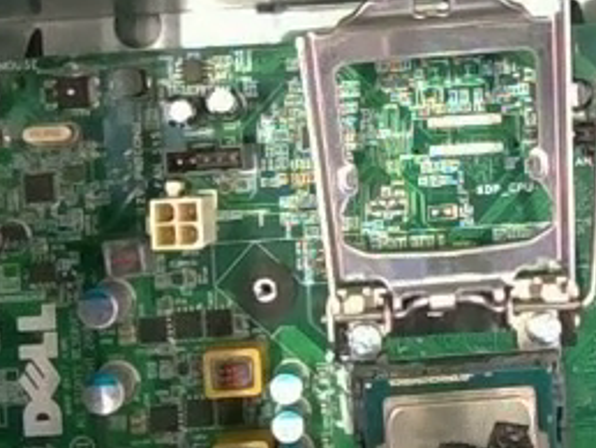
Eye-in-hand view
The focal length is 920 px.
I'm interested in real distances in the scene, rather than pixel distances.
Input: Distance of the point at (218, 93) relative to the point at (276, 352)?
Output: 5.3 cm.
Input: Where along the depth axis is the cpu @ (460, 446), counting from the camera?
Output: 17.7 cm.
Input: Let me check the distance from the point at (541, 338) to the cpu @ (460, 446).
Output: 2.7 cm.
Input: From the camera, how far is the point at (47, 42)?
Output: 19.4 cm.
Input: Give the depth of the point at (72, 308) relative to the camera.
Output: 19.4 cm.
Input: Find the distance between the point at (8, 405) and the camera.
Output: 19.8 cm.
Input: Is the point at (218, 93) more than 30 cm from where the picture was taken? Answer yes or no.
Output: No.
